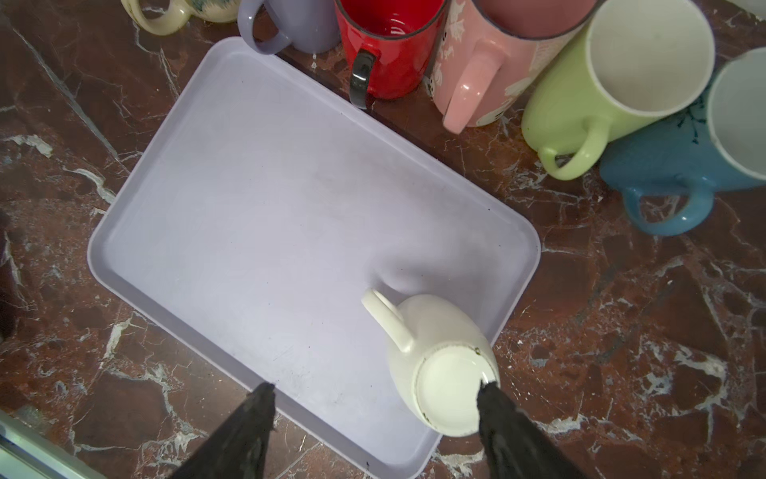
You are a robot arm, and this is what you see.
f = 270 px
Using a camera-centered coordinate system with x forward, y left, z up, where is the cream mug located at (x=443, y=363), in centimeters? (16.4, -4.3, -6.9)
If the gripper's fingertips are the origin and the axes are the camera's (x forward, y left, z up), what are the handle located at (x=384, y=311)'s coordinates in centimeters? (11.3, -1.0, 0.0)
